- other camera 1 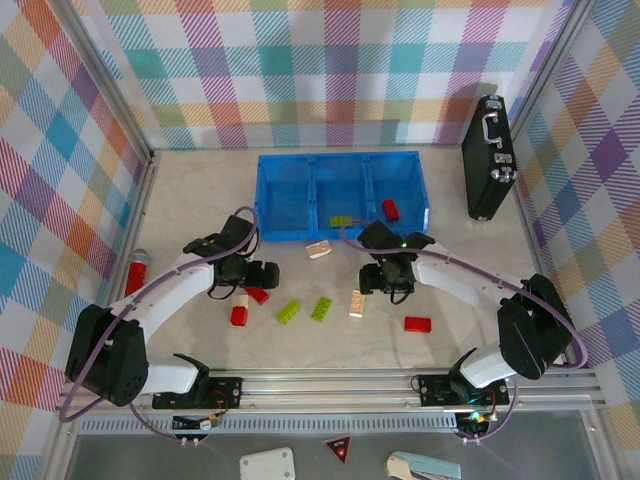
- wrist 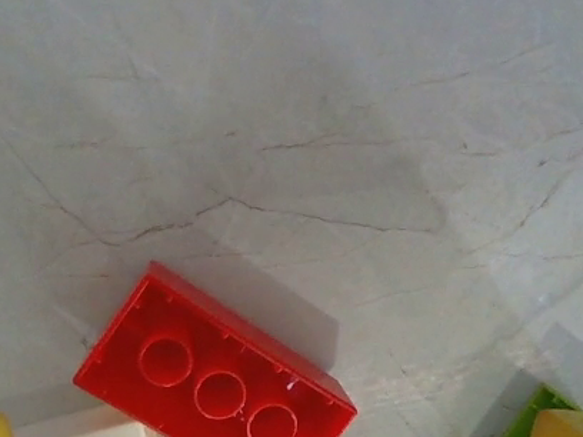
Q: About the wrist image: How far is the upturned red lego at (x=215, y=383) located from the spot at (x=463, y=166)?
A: 9.2 cm
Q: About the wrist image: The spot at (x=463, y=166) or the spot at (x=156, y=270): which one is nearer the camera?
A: The spot at (x=156, y=270)
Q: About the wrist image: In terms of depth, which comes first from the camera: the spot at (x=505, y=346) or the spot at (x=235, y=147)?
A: The spot at (x=235, y=147)
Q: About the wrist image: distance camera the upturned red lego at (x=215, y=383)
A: 13.9 cm
